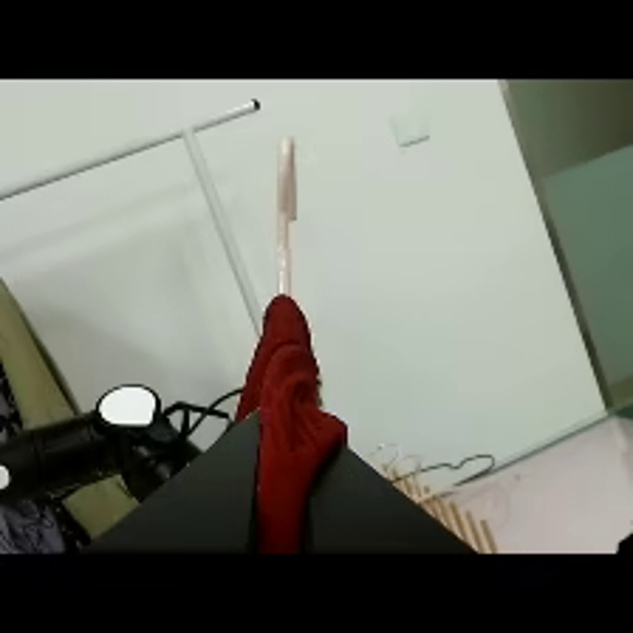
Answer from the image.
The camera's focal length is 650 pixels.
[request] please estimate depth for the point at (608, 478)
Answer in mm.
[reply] 1053
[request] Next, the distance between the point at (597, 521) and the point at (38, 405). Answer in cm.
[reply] 86.9
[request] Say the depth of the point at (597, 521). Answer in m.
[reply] 0.934
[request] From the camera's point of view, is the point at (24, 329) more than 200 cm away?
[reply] no
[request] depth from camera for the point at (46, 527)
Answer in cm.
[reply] 102.8
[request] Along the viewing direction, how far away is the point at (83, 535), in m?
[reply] 1.053
